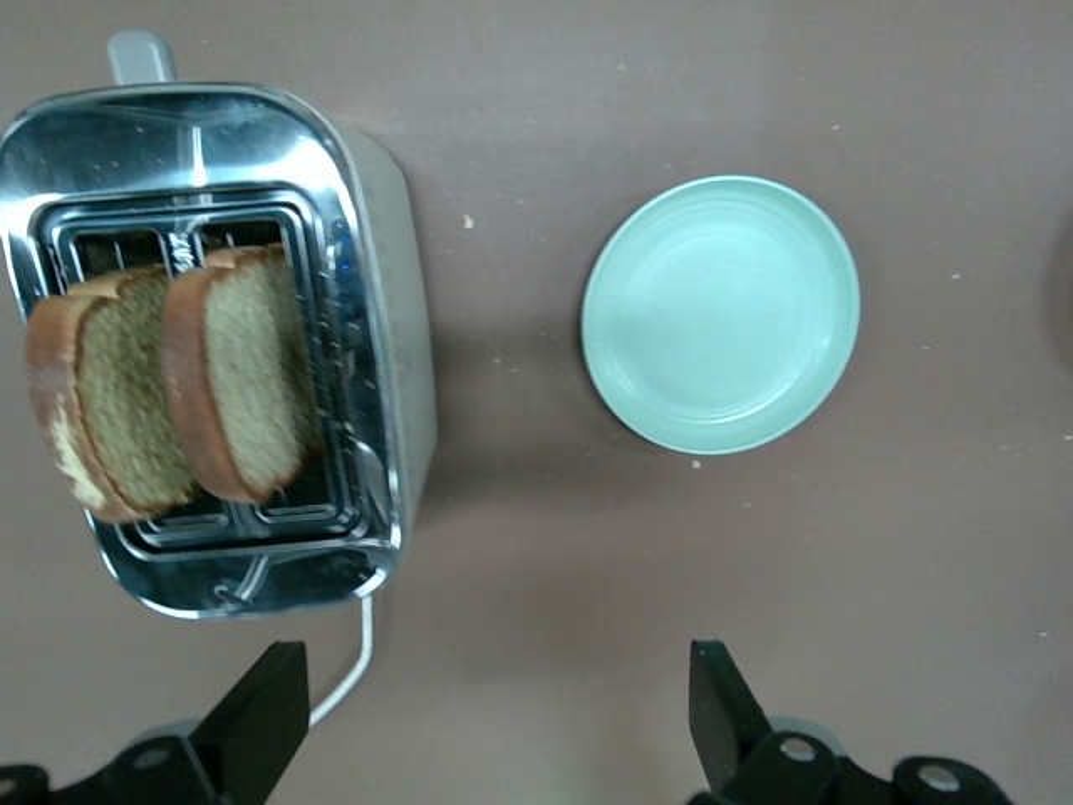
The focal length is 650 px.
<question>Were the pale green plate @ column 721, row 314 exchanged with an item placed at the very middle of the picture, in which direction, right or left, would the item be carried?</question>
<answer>right</answer>
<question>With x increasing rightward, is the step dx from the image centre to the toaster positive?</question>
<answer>no</answer>
